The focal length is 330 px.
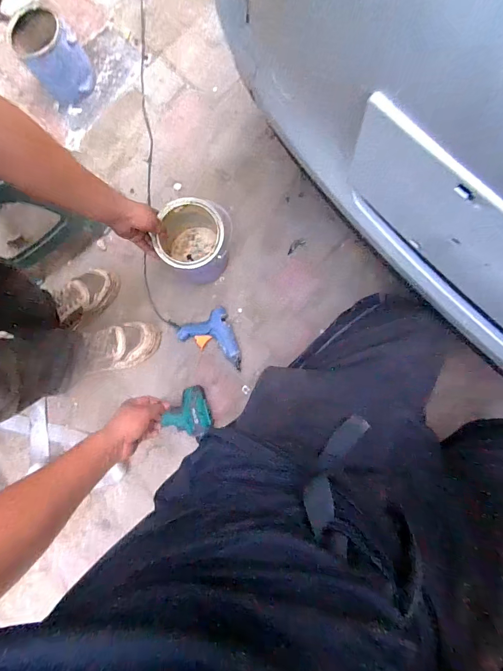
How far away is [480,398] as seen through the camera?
0.83 meters

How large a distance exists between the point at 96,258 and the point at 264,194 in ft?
1.63

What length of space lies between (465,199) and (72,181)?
56.1cm

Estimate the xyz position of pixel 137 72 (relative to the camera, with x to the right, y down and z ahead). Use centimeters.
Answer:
(-32.9, -75.6, 96.0)

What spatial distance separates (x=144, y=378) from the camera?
876mm

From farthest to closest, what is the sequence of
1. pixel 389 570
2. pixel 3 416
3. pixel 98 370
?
pixel 98 370 > pixel 3 416 > pixel 389 570

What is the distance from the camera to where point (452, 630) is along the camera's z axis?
1.187 ft

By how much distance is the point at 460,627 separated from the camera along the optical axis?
1.177 ft

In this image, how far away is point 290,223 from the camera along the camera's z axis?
0.86 meters

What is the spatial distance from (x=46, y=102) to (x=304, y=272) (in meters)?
0.94

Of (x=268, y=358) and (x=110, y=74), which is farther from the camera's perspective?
(x=110, y=74)

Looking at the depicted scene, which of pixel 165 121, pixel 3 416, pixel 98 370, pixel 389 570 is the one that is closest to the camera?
pixel 389 570

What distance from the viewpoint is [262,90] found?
1.770 feet

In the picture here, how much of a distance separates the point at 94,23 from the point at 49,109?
0.29m

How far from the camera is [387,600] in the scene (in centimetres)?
31.4

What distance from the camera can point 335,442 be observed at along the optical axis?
434 mm

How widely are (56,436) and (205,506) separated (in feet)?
2.43

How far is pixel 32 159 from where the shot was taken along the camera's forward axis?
1.600 feet

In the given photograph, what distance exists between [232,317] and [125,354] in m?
0.29

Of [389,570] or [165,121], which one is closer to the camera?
[389,570]

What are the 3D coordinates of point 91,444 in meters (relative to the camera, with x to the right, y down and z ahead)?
(-0.244, 0.166, 0.508)

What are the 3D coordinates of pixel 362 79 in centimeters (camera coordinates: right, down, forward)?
(13.4, -30.9, 40.2)

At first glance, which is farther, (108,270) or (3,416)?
(108,270)
